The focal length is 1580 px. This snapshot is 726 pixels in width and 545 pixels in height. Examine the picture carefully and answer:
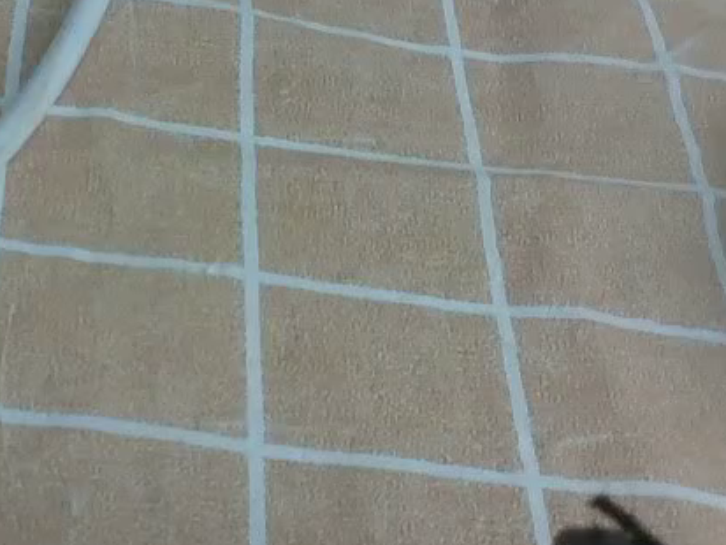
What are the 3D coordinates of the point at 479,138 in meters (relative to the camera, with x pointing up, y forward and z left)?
(0.028, 0.331, -0.024)

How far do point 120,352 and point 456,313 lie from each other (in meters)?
0.066

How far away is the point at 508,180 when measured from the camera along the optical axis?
32.3cm

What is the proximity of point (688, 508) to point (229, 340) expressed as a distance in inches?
3.22

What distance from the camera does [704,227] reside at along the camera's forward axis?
32.9cm

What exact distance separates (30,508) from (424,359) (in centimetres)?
8.0

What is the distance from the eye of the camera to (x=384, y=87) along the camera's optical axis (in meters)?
0.333

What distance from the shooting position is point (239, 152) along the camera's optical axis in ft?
0.996

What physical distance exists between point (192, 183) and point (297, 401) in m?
0.052

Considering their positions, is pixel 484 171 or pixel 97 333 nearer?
pixel 97 333

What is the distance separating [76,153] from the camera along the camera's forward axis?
11.34 inches

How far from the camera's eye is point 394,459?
26.4 centimetres

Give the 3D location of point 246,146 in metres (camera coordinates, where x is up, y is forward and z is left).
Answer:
(0.024, 0.306, 0.022)

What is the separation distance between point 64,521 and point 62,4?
0.414 feet

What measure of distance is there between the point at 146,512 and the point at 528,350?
0.276ft

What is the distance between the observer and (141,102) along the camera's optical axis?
0.996 ft

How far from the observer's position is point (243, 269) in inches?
11.10

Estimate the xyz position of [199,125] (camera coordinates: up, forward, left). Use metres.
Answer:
(0.028, 0.305, 0.032)

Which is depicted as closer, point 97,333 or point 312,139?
point 97,333

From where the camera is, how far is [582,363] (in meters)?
0.293

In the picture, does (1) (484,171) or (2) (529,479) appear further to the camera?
(1) (484,171)
